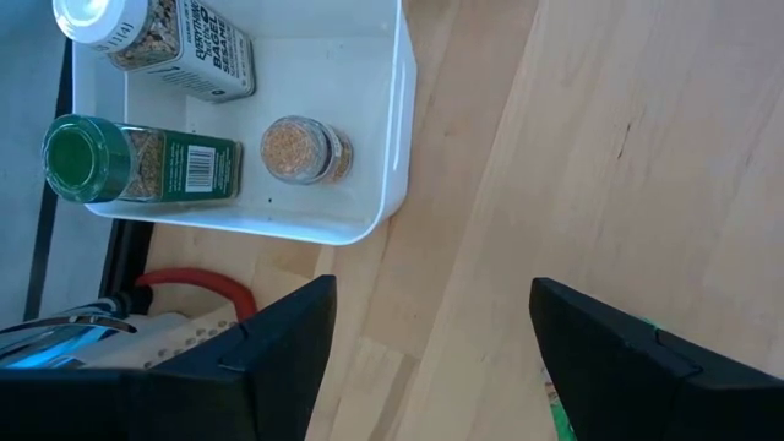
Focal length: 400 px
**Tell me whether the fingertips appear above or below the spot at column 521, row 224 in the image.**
below

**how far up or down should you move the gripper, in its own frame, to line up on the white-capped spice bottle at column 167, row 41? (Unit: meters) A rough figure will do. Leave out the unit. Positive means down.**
-0.08

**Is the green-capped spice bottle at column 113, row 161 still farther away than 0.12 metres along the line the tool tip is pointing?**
no

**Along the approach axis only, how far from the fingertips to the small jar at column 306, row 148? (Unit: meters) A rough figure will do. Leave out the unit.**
0.12

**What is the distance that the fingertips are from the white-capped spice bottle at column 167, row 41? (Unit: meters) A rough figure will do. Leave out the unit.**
0.20

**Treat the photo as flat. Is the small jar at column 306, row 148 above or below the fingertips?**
above

